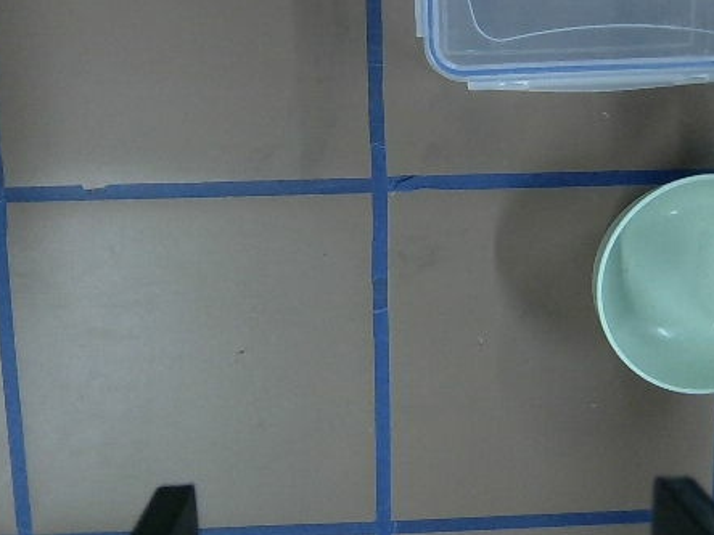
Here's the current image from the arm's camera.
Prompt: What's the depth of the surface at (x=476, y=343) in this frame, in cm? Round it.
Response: 50

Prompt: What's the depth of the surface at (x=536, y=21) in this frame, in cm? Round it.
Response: 42

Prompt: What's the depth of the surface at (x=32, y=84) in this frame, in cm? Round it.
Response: 46

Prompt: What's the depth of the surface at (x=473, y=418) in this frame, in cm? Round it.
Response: 51

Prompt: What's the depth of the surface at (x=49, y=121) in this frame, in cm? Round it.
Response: 47

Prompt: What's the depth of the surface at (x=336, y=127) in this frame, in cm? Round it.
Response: 48

